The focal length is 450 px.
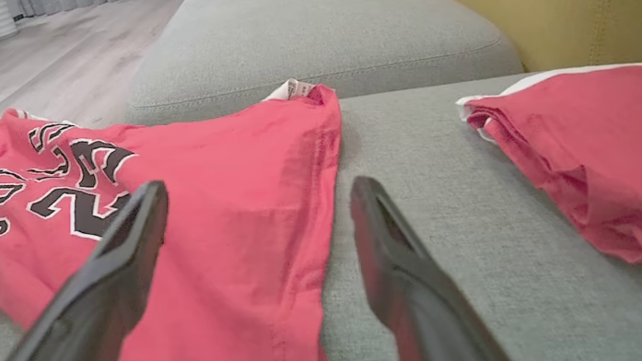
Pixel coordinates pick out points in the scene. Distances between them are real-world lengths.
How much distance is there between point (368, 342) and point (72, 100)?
172.1 centimetres

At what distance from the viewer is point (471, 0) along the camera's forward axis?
2.704 feet

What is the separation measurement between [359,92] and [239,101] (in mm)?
153

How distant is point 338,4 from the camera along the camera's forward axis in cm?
72.3

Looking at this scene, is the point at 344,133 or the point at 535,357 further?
the point at 344,133

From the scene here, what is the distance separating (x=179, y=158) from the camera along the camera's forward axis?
314 millimetres

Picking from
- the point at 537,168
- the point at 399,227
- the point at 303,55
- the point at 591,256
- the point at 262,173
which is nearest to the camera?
the point at 399,227

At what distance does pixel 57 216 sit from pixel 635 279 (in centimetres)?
30.0

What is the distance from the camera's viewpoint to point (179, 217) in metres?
0.23

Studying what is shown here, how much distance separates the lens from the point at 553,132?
0.817 feet

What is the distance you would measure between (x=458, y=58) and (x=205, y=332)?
50.7 cm

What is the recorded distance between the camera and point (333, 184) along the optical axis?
0.893 feet

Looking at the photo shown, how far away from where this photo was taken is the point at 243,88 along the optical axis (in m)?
0.57

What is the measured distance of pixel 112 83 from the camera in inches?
66.49

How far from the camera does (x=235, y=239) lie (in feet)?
0.69

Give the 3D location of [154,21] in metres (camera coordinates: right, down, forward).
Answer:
(-0.978, -0.939, 2.523)

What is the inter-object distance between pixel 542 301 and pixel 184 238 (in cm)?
15.8

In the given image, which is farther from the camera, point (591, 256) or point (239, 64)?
point (239, 64)

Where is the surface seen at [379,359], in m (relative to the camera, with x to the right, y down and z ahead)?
(0.022, 0.070, 0.187)

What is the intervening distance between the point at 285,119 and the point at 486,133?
0.463 ft

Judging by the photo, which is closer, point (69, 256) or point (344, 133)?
point (69, 256)

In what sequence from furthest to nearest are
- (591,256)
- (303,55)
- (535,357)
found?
(303,55), (591,256), (535,357)

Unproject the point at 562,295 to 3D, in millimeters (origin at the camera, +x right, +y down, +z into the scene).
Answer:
(100, 48, 207)
